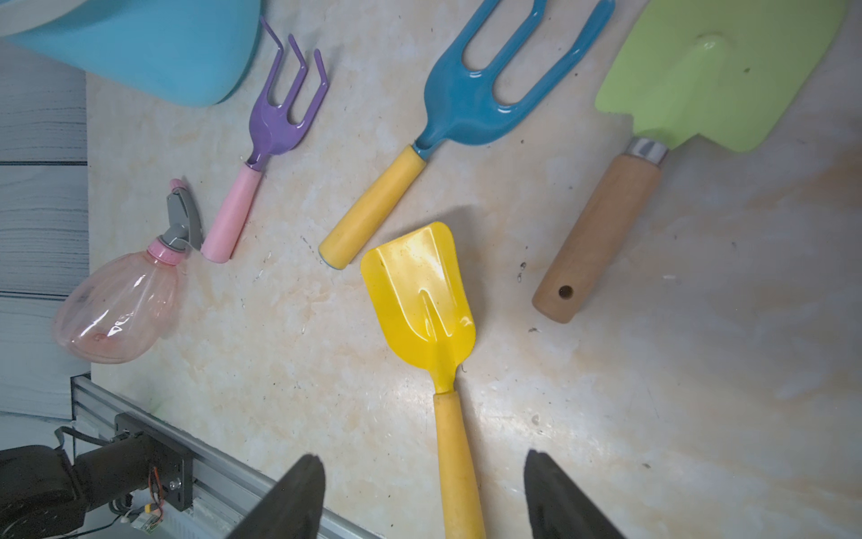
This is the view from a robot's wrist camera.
The shovel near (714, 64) gets reached by a sideways scan starting at the image centre if the scan goes which way, left or right? right
A puck slides from the shovel horizontally toward the right border of the image. Will it go over the image's central vertical line? no
